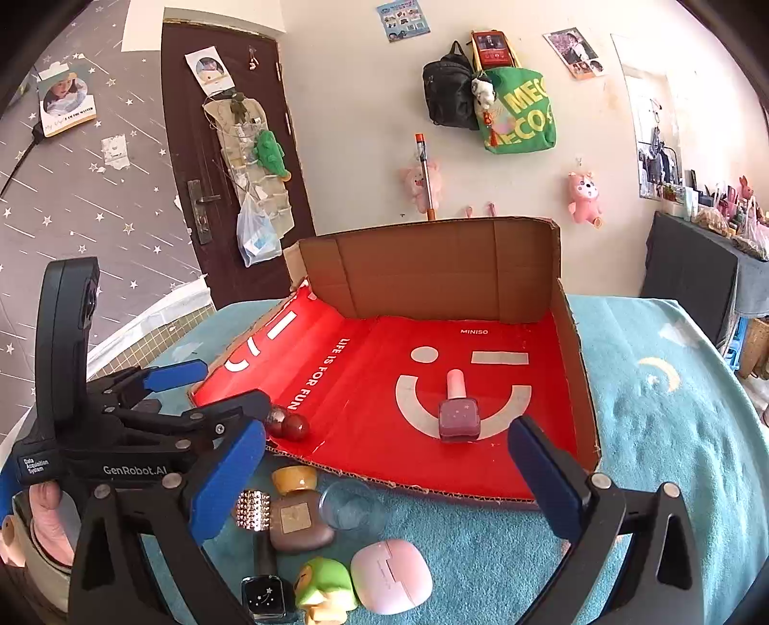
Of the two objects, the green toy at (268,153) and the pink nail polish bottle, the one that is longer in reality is the green toy.
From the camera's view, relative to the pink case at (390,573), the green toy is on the left.
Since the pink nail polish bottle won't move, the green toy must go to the right in the image to meet it.
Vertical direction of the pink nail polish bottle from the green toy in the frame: down
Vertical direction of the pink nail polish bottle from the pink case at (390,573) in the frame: up
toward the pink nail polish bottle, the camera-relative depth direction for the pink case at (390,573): farther
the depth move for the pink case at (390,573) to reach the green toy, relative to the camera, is farther
